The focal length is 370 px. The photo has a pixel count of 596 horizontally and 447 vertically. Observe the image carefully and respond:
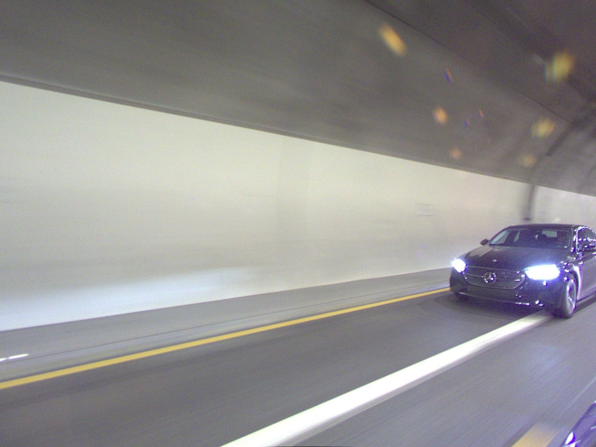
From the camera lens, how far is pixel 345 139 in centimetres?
832

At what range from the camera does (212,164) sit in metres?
6.55

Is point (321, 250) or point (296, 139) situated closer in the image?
point (296, 139)

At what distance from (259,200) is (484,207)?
946 centimetres

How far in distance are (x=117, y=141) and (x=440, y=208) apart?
29.9ft

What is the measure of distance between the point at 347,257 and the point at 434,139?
4462 mm

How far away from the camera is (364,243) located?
352 inches

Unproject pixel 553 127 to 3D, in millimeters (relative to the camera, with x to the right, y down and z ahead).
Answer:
(9705, -3511, 13721)

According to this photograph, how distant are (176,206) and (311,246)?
2.97 metres

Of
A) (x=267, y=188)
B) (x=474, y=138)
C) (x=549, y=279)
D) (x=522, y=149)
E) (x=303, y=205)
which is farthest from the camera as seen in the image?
(x=522, y=149)

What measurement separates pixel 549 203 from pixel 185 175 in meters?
17.6

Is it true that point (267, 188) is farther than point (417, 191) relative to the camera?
No

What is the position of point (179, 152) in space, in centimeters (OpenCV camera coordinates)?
(-196, -112, 618)

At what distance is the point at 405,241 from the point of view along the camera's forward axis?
10.0 metres

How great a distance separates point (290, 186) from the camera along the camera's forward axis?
7.67 m

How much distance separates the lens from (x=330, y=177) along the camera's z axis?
27.4 ft

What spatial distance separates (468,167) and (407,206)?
331 centimetres

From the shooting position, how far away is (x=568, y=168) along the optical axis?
56.9 feet

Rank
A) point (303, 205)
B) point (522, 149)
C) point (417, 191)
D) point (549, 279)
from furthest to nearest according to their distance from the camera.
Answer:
1. point (522, 149)
2. point (417, 191)
3. point (303, 205)
4. point (549, 279)

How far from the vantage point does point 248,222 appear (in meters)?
7.05

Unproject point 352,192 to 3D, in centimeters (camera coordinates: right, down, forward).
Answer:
(132, -72, 886)

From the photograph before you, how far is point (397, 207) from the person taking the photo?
992cm

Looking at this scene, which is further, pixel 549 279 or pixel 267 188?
pixel 267 188
